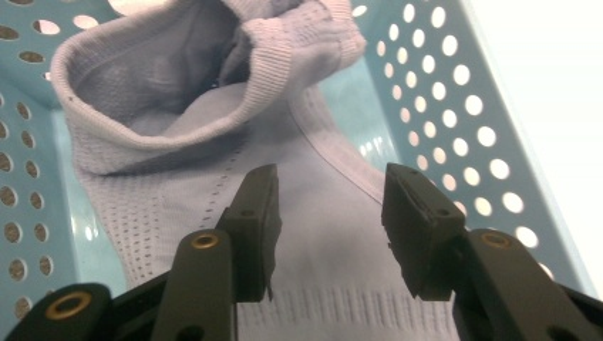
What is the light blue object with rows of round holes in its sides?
It is a plastic basket.
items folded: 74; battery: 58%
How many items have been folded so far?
74 items
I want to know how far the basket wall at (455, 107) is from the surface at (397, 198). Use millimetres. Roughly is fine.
80 millimeters
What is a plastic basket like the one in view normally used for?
It is normally used for holding or carrying things such as laundry.
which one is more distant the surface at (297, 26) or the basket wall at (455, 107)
The basket wall at (455, 107)
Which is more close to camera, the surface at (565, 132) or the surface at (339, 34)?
The surface at (339, 34)
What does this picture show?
A dark two-fingered gripper is positioned over a pale, bluish-grey piece of fabric lying in a light blue container with holes in its sides.
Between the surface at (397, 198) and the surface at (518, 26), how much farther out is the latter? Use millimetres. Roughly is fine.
156 millimeters
